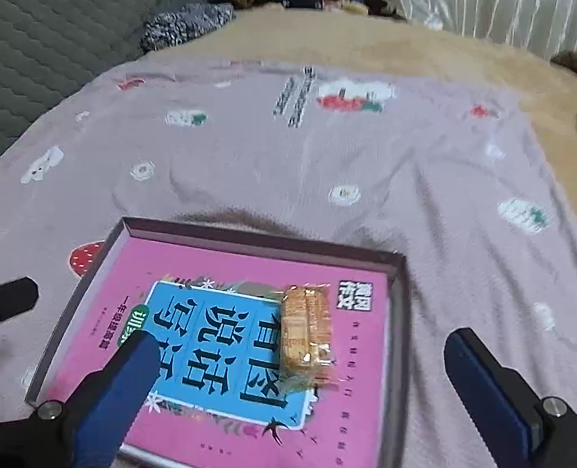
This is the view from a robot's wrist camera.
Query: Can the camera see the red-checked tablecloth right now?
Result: no
